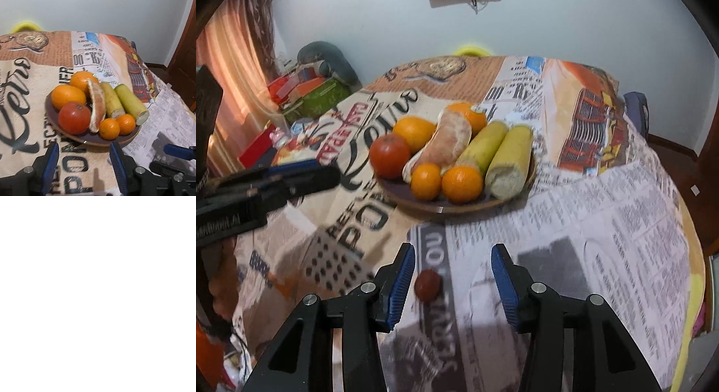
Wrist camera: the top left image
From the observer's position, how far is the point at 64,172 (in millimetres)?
164

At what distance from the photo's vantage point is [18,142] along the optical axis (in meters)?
0.17

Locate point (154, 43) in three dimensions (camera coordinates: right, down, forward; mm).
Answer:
(839, -802, 1700)

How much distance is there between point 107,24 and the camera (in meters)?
1.26

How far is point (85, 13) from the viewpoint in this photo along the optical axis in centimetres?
108.3

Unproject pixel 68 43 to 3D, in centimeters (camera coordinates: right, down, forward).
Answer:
(-10.7, -21.1, 46.9)

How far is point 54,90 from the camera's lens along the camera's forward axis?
0.22 metres

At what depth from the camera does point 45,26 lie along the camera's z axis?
40.21 inches

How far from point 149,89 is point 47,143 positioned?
0.32 m

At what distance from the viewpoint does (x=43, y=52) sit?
15.26 inches

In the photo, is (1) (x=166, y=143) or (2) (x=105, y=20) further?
(2) (x=105, y=20)

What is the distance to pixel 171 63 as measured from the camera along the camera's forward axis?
6.417ft

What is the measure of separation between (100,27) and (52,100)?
1283 millimetres

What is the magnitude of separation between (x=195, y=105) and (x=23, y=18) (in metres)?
1.80

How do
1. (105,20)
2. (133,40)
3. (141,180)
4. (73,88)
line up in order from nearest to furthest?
(141,180)
(73,88)
(105,20)
(133,40)

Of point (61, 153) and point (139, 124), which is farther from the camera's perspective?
point (139, 124)

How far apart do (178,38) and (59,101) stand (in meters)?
2.25

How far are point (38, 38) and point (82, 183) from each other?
0.48 meters

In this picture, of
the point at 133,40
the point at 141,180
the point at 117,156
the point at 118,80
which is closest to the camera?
the point at 141,180

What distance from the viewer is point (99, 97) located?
0.25 meters

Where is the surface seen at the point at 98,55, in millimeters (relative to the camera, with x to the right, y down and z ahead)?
(3, -146, 440)

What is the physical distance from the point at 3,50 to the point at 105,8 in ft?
3.81

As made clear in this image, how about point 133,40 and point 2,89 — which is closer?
point 2,89
